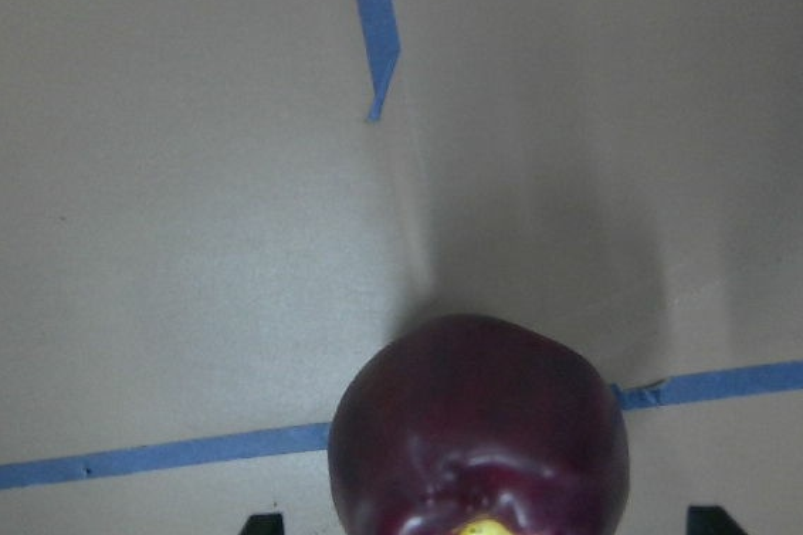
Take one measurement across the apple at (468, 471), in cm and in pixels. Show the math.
Physical size ≈ 7.4 cm
Edge pixels: (329, 471), (627, 471)
Size in the image = 627 - 329 = 298 px
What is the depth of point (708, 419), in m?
0.210
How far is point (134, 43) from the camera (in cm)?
19.6
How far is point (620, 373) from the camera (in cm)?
20.9
